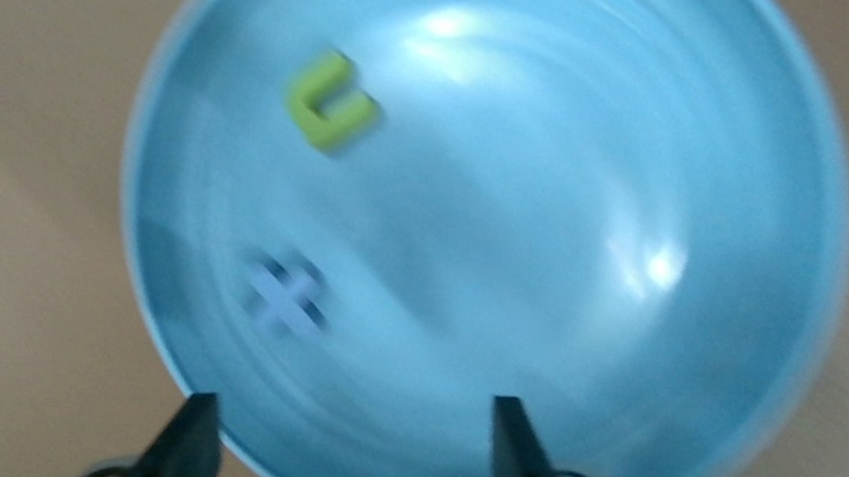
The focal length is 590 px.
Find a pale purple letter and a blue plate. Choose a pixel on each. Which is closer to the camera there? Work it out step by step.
Pale purple letter: pixel (287, 293), depth ≈ 19.6 cm
Blue plate: pixel (582, 150), depth ≈ 17.3 cm
Comparison: 17.3 < 19.6
Closer: blue plate
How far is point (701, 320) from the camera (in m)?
0.17
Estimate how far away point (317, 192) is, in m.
0.19
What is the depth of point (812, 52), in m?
0.16
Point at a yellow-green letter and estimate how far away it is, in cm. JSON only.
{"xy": [308, 112], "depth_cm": 17.7}
